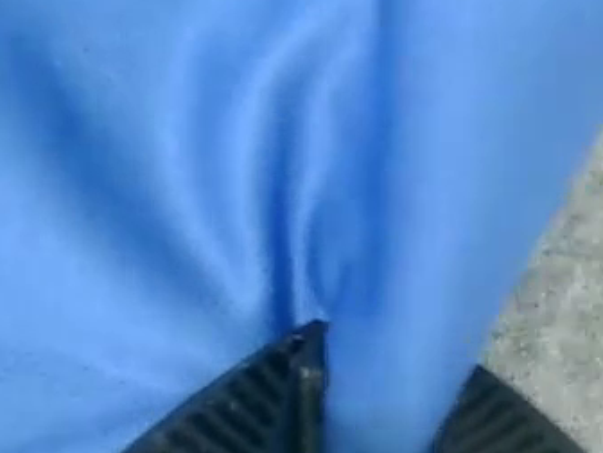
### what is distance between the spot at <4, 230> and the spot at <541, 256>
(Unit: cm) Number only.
9.7

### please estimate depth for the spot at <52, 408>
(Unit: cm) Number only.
14.3

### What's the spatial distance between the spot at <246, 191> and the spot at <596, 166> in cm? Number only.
6.9

